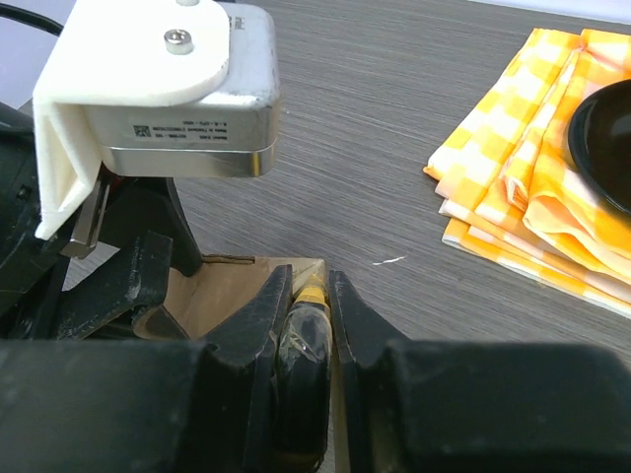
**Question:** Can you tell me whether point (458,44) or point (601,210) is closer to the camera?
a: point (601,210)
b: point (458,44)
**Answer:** a

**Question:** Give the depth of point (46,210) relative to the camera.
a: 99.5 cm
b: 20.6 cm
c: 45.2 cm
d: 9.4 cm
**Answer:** d

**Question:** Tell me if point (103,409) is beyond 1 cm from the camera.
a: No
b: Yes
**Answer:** b

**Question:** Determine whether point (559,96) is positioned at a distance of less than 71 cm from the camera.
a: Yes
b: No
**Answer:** a

